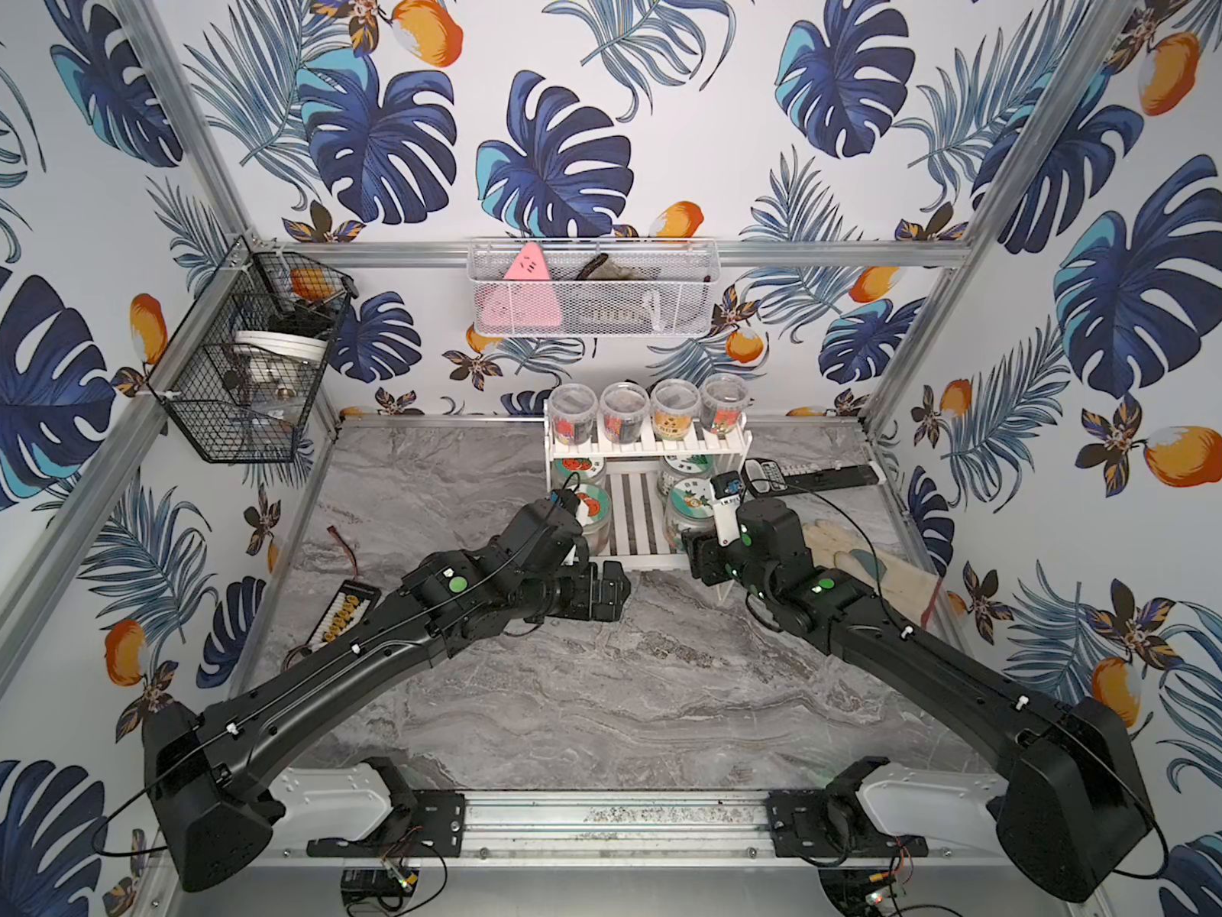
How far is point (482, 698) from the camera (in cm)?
87.1
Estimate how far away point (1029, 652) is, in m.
0.842
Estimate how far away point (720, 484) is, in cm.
74.0
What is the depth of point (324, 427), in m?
1.241
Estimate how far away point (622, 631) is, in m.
0.941
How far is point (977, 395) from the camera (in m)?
0.958
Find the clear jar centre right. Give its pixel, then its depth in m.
(725, 398), 0.798 m
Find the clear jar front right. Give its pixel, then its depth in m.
(676, 403), 0.795 m
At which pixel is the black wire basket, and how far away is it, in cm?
(257, 372), 92.6 cm
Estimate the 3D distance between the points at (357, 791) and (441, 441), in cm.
74.0
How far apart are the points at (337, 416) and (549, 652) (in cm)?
72.5
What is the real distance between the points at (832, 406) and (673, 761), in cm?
85.1
